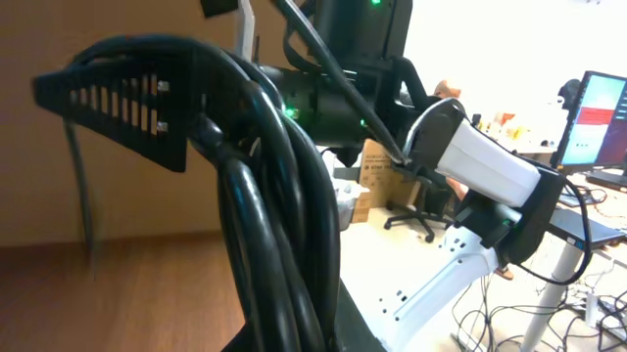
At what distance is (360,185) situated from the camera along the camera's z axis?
271.6 cm

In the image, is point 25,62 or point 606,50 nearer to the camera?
point 25,62

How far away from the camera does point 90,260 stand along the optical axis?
0.726 m

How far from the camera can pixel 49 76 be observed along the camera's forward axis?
0.156 meters

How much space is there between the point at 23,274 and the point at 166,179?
34.1 cm

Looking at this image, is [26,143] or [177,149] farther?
[26,143]

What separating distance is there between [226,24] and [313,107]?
0.578 metres

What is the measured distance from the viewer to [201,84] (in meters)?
0.160

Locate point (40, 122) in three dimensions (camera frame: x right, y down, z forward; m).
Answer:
(-0.582, -0.115, 0.669)

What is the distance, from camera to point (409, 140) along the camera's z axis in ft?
0.835

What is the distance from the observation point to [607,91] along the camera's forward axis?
112.5 centimetres

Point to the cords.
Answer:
[284,215]

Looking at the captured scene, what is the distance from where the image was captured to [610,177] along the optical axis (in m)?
1.663

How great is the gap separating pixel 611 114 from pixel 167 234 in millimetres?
1599

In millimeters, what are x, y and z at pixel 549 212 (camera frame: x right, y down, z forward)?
(290, 45, 389)

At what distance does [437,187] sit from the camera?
2531mm

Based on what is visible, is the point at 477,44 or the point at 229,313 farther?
the point at 477,44

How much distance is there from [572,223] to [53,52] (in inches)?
62.24
